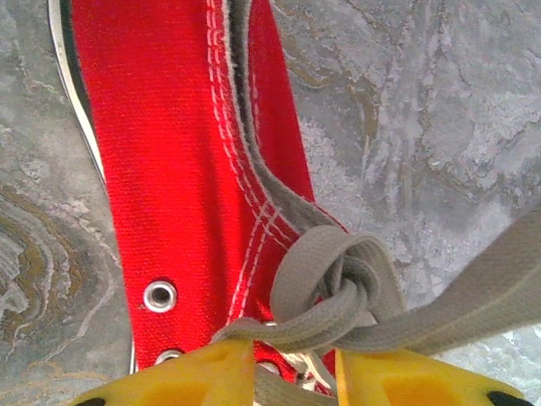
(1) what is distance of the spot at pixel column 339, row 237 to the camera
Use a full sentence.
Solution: Seen from the camera, the spot at pixel column 339, row 237 lies at a depth of 8.6cm.
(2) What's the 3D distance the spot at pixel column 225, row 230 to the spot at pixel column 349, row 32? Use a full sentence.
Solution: A straight line from the spot at pixel column 225, row 230 to the spot at pixel column 349, row 32 would be 14.1cm long.
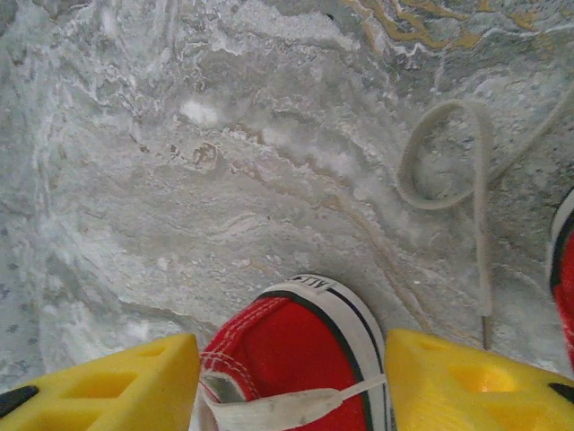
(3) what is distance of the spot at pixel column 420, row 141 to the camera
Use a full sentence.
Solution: Seen from the camera, the spot at pixel column 420, row 141 lies at a depth of 13.1cm.
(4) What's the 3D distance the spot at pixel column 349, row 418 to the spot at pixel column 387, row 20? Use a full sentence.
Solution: A straight line from the spot at pixel column 349, row 418 to the spot at pixel column 387, row 20 would be 14.9cm long.
